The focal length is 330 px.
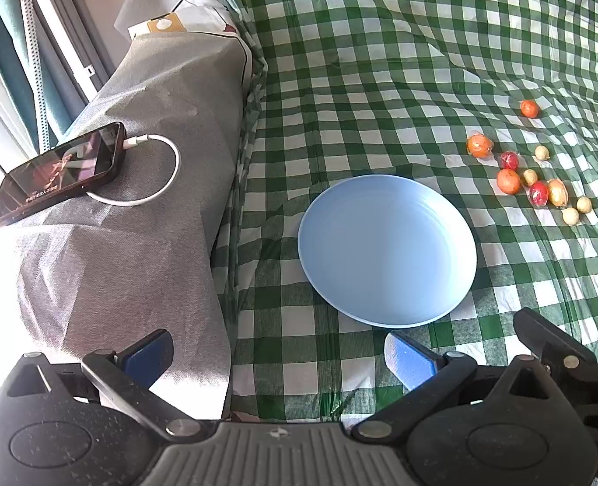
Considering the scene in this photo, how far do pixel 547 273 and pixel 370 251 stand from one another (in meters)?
0.23

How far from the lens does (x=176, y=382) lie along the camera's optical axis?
20.7cm

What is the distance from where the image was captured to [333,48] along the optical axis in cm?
55.0

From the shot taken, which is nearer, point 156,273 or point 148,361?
point 148,361

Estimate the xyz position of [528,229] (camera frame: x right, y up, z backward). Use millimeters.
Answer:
(306, 20, -355)

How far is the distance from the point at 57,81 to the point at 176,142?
2.036ft

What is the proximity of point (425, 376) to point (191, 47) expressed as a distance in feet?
1.55

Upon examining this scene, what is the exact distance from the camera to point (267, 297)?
330 millimetres

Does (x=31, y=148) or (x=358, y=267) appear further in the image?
(x=31, y=148)

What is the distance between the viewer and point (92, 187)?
8.73 inches

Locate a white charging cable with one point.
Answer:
(177, 163)

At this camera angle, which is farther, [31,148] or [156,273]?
[31,148]

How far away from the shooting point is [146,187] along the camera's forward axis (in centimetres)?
24.8

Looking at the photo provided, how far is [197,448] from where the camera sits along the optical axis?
5.0 cm

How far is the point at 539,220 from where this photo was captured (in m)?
0.36

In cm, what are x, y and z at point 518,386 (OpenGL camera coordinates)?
(6.6, -4.2, -7.4)

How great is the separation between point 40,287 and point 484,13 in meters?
0.84

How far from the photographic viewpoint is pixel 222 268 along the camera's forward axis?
1.117 feet

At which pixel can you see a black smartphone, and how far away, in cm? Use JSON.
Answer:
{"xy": [59, 173], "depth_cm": 22.6}
